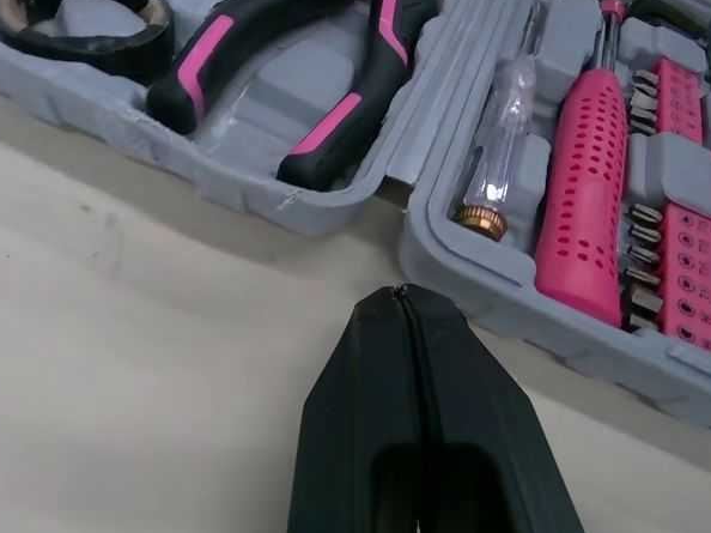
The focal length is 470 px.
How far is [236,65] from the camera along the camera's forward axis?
0.416ft

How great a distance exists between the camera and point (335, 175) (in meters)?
0.12

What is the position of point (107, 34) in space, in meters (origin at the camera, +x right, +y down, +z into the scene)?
(-0.066, -0.062, 0.124)

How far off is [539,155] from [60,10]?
0.14 m

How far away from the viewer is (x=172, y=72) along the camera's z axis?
0.11 m

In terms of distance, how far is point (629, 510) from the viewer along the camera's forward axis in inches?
4.30

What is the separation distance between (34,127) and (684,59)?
221 millimetres

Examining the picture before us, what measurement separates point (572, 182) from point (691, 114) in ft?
0.24

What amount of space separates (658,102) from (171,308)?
0.569 ft

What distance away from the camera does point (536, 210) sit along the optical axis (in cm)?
13.4

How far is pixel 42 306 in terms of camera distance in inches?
4.14

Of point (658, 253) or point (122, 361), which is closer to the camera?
point (122, 361)

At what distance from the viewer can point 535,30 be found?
0.550 feet

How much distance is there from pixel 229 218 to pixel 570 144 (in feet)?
0.33

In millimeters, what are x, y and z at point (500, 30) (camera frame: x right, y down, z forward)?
(48, -78, 152)

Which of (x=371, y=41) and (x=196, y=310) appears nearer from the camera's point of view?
(x=196, y=310)

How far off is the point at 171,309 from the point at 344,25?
106mm

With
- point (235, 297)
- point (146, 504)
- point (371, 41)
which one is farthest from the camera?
point (371, 41)

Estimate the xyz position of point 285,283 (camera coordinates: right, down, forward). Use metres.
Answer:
(-0.018, 0.004, 0.118)

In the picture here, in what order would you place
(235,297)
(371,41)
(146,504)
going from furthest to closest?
1. (371,41)
2. (235,297)
3. (146,504)

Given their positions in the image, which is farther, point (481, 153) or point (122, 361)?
point (481, 153)

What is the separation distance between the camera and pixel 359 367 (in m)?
0.07

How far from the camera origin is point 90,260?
0.367 feet
